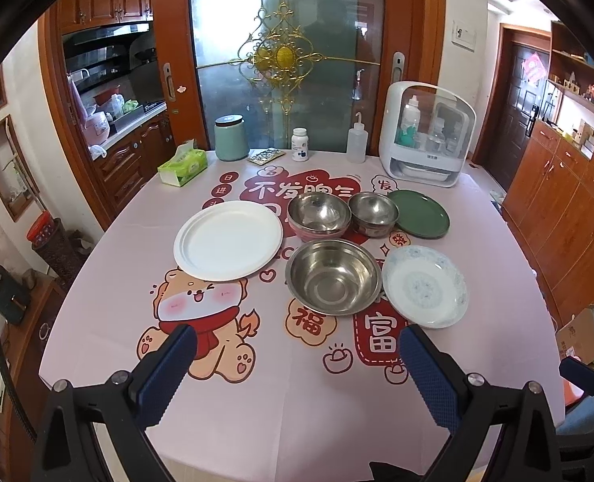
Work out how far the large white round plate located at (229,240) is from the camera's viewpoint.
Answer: Somewhere near 50 cm.
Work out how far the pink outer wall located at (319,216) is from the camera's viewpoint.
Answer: Somewhere near 49 cm.
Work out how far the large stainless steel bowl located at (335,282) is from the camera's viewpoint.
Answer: Somewhere near 43 cm.
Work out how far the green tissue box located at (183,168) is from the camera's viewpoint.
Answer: Somewhere near 64 cm.
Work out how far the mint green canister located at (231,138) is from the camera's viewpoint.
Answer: Somewhere near 71 cm.
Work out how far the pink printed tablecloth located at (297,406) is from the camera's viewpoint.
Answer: Somewhere near 28 cm.
